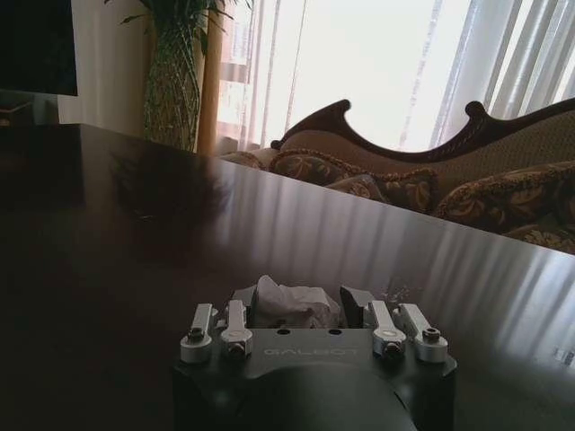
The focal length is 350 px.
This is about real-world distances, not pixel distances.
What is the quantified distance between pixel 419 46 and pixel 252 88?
3.693 ft

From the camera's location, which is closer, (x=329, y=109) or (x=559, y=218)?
(x=559, y=218)

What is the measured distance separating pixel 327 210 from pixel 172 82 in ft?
5.687

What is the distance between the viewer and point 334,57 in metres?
2.168

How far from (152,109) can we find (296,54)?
0.995m

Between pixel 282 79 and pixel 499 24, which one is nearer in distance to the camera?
pixel 499 24

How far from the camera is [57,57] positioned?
1.883 metres

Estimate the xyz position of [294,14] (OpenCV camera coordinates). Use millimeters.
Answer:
(71, -1294, 2217)

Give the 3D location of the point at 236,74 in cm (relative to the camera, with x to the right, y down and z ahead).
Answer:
(-33.6, -104.8, 254.4)

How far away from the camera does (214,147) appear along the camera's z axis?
2.681m

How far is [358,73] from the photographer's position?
2.136 metres

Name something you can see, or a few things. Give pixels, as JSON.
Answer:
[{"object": "crumpled white paper wad", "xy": [289, 301]}]

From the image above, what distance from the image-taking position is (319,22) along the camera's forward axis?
2.154 meters

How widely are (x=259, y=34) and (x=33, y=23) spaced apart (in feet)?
4.204

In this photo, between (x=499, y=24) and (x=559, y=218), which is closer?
(x=559, y=218)

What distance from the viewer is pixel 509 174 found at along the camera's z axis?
1.258m

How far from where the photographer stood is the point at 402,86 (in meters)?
2.050

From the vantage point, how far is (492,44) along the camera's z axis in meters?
1.813
